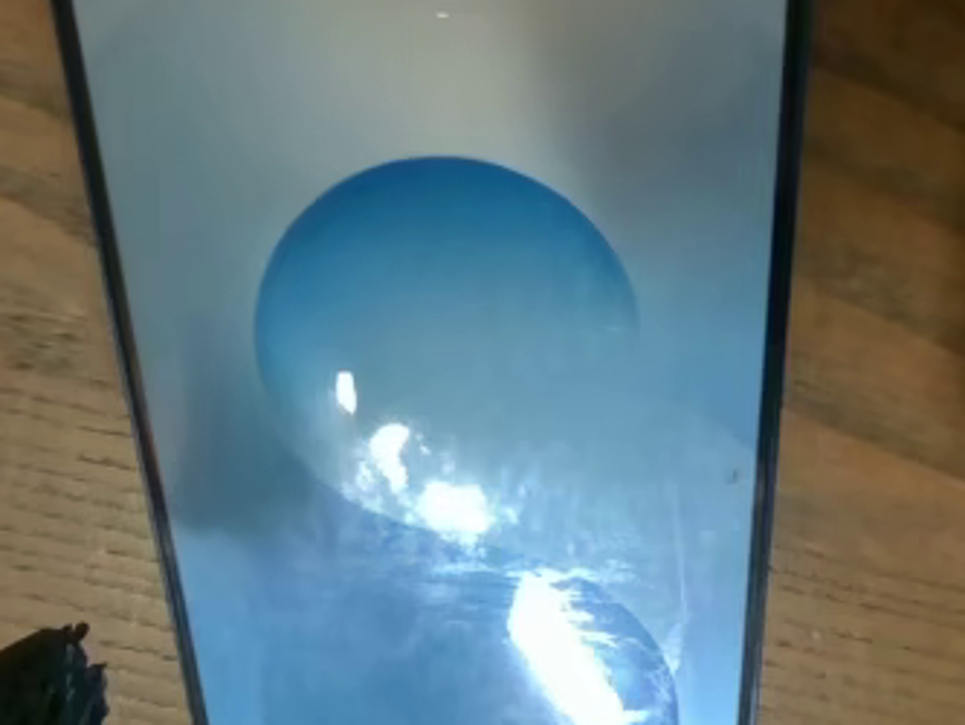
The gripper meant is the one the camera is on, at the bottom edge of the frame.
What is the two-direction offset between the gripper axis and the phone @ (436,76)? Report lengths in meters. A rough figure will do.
left: 0.01 m, then up: 0.06 m
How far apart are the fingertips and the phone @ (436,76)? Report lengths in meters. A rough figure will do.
about 0.06 m
